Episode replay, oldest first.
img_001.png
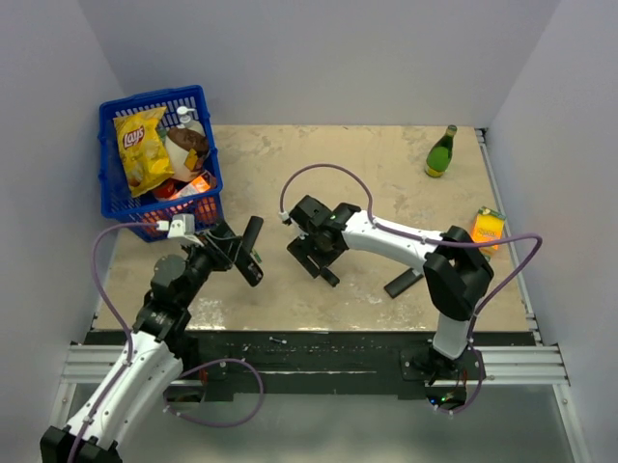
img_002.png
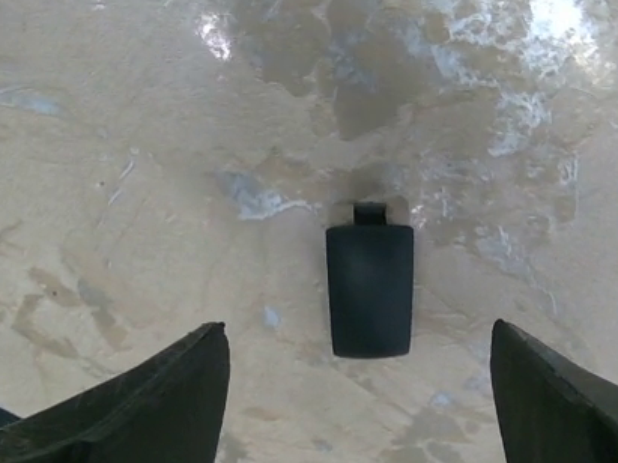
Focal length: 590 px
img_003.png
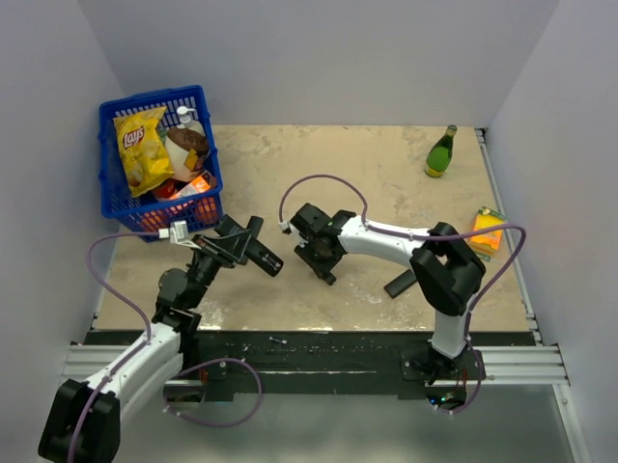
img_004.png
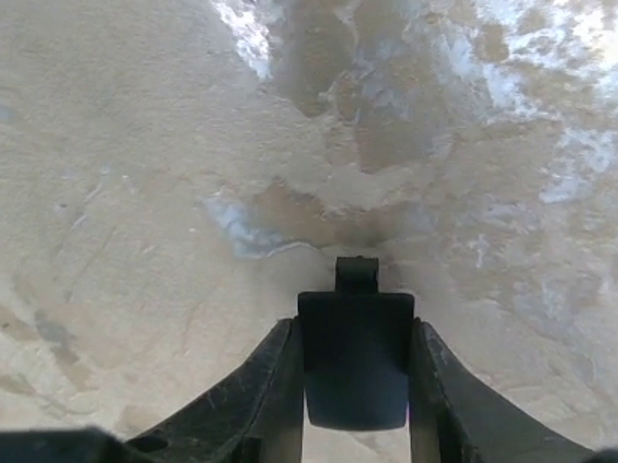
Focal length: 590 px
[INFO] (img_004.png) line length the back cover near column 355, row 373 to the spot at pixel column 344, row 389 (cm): 0.6
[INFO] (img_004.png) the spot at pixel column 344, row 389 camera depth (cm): 15.3
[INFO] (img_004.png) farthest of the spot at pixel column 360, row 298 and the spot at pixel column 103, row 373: spot at pixel column 103, row 373
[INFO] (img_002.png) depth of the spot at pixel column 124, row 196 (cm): 18.9
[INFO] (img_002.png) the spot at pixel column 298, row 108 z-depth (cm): 17.2
